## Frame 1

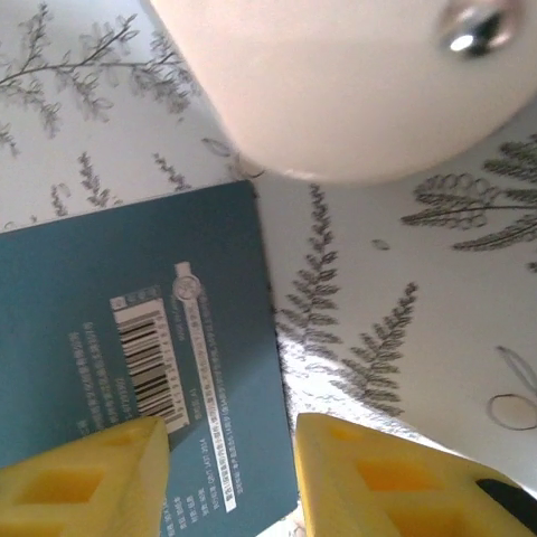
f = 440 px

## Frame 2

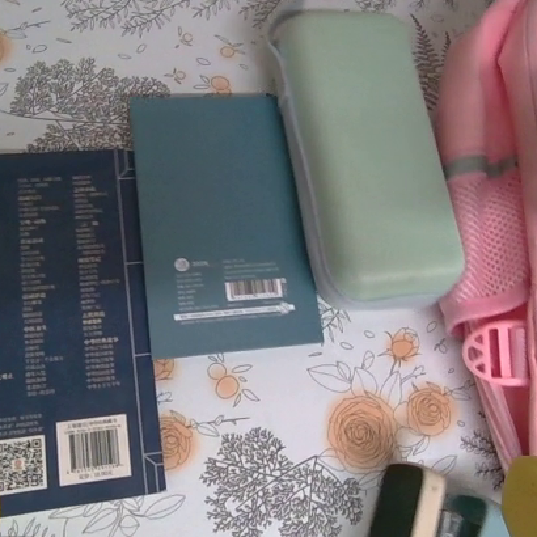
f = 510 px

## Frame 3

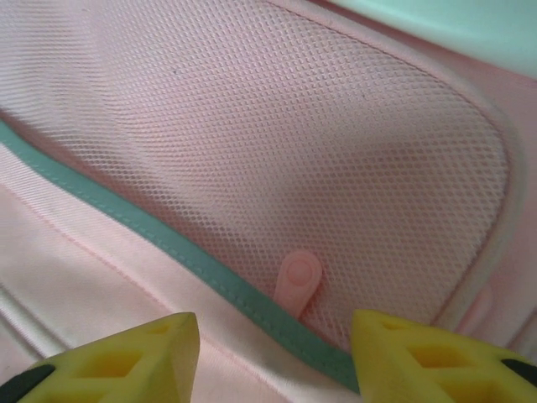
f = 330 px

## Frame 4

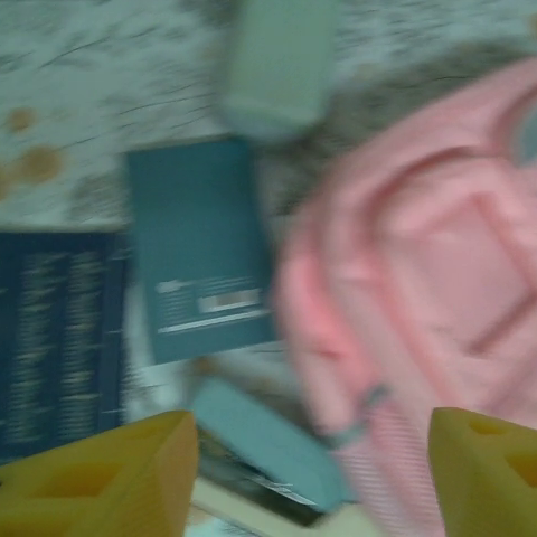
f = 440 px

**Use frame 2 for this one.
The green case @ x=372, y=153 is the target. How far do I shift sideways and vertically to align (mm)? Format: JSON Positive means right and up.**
{"right_mm": 66, "up_mm": 24}

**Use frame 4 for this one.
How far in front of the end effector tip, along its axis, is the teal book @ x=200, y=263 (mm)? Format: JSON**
{"estimate_mm": 195}

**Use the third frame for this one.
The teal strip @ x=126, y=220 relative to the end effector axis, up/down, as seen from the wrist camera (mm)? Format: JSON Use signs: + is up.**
{"up_mm": 13}

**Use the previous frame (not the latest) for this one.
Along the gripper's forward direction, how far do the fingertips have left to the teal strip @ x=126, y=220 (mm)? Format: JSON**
{"estimate_mm": 40}

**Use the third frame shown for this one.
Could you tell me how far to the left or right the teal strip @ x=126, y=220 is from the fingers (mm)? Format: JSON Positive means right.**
{"right_mm": -55}

